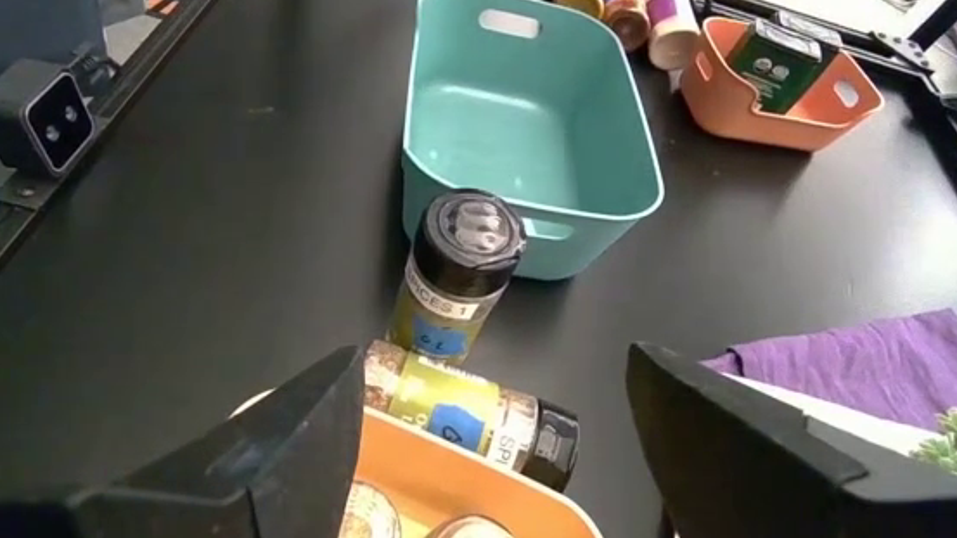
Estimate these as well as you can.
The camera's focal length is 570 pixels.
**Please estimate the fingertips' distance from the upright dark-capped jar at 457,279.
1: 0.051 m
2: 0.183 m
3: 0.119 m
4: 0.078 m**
3

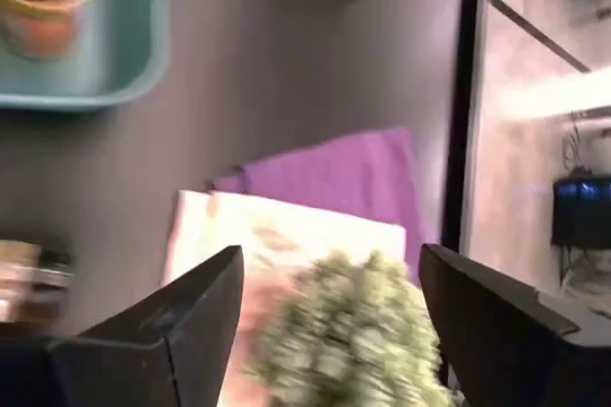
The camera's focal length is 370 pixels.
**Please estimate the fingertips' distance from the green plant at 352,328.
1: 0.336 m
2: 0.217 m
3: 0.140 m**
3

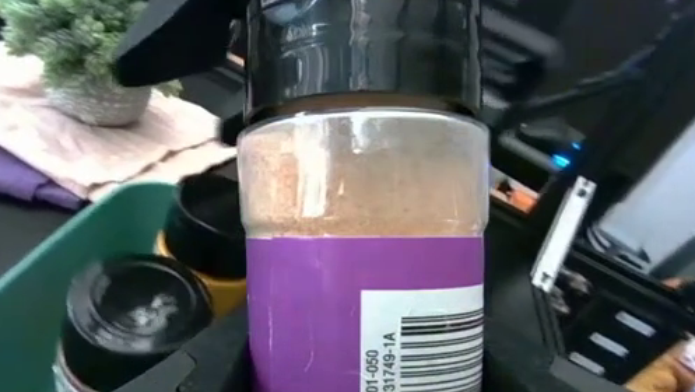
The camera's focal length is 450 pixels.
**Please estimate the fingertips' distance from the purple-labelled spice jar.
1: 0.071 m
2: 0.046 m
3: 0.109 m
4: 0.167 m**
2

